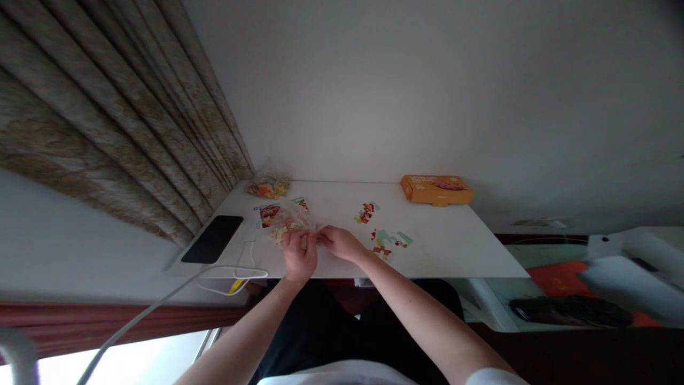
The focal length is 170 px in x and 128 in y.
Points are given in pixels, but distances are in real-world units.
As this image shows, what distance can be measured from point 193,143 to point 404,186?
70.3 cm

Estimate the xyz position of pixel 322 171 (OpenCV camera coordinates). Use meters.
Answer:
(-0.064, -0.112, 0.656)

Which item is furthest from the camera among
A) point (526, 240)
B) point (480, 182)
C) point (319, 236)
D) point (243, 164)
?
point (526, 240)

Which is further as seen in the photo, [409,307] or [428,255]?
[428,255]

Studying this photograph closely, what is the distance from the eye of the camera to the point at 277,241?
44.7 cm

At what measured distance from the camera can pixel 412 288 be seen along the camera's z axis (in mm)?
311

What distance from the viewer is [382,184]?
0.697 m

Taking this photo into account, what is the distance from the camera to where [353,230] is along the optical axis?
51.7 centimetres

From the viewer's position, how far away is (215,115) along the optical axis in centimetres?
43.9

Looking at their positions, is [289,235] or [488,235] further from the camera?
[488,235]

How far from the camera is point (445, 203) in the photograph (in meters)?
0.616

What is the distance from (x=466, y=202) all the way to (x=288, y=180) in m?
0.690

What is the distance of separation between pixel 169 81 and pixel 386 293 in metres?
0.692

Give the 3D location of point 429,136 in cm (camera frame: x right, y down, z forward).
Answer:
(36.9, -30.5, 67.7)

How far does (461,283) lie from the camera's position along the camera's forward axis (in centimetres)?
70.6

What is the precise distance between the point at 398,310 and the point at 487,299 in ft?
1.974

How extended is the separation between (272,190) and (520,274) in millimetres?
781

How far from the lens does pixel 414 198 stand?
1.998 ft

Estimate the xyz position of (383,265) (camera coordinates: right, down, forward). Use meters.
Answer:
(0.093, 0.200, 0.349)

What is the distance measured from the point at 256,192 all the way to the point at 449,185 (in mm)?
725

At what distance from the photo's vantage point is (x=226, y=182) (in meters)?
0.587

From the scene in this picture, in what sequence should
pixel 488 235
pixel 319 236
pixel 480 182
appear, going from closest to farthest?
pixel 319 236 < pixel 488 235 < pixel 480 182

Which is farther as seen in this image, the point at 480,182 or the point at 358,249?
the point at 480,182
